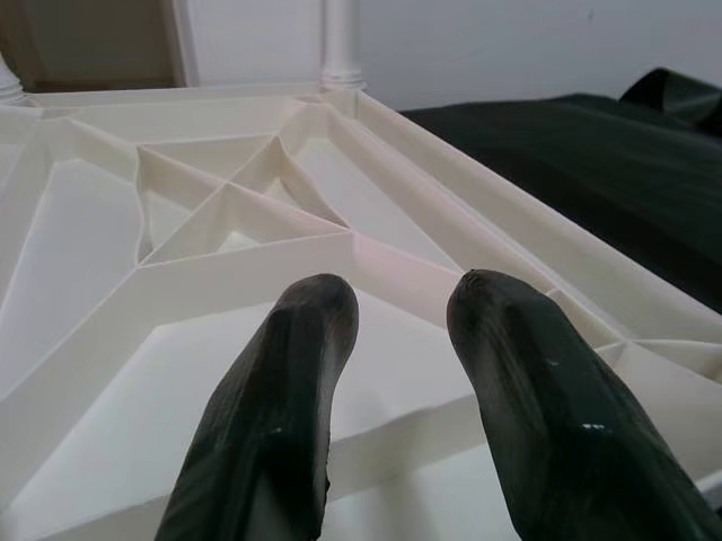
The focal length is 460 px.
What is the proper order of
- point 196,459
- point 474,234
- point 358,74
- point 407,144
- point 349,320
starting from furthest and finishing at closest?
point 358,74, point 407,144, point 474,234, point 349,320, point 196,459

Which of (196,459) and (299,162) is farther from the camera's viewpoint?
(299,162)

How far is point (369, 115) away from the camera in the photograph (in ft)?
1.446

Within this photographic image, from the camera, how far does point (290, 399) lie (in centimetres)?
6.1

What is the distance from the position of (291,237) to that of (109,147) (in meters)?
0.175

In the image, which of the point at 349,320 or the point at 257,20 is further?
the point at 257,20

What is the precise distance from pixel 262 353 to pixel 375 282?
15.8 cm

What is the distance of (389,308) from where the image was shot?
21.7 cm

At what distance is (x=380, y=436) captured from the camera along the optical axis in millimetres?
130

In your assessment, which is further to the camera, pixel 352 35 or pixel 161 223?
pixel 352 35

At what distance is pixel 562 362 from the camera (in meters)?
0.063

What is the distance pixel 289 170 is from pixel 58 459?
0.219m

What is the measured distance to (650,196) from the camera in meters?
0.340

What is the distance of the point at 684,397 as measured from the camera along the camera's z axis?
15.4cm

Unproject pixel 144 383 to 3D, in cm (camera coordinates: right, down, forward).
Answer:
(-8.4, 4.4, 17.5)

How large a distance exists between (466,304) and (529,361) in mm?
27

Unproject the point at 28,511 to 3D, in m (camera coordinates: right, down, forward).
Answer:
(-0.097, 0.070, 0.132)

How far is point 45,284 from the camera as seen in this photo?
0.221 m

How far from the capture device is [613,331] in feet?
0.586

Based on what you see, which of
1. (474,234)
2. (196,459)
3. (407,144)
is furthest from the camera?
(407,144)

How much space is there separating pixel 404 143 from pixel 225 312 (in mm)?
232

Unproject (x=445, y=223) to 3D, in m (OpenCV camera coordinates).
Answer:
(0.047, -0.027, 0.265)

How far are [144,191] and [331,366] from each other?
25.9cm
